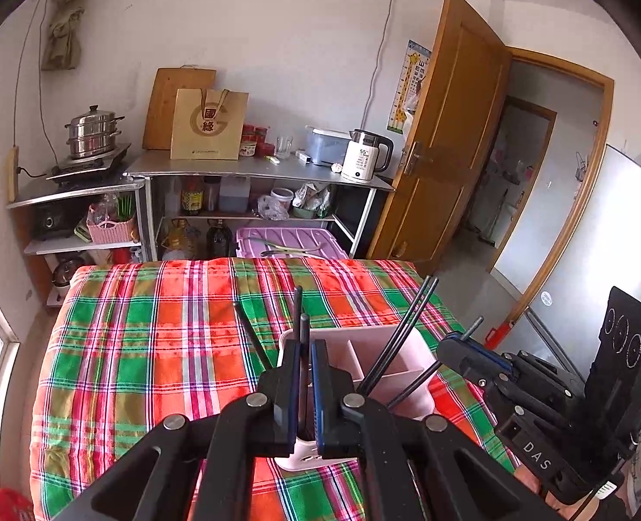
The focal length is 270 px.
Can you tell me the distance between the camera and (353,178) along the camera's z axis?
1179 mm

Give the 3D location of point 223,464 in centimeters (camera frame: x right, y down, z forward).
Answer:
(-2.4, 5.1, 4.9)

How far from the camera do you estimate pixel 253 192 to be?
141.7 cm

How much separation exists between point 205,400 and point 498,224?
13.918 feet

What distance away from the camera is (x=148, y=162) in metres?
0.895

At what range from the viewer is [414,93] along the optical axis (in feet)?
3.962

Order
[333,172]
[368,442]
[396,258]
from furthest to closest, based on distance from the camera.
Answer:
[396,258] > [333,172] > [368,442]

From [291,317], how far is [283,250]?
2.918 ft

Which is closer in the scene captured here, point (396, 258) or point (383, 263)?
point (383, 263)

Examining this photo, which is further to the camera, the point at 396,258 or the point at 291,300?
the point at 396,258

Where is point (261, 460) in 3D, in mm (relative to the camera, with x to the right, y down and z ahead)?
(-63, 218, 227)

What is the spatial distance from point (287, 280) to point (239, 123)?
872mm

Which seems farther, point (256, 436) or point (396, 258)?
point (396, 258)

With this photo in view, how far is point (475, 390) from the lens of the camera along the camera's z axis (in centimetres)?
37.1

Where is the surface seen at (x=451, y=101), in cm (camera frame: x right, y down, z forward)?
(69.6, -85.2, 110.4)

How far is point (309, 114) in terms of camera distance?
1344mm

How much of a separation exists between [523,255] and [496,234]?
1.323m

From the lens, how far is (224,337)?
35.9 cm

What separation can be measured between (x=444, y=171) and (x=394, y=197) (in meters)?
0.407

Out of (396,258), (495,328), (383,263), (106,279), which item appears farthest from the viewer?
(495,328)

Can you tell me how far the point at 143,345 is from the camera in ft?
0.991

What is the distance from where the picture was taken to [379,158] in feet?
3.884

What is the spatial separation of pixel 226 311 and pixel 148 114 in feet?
3.952
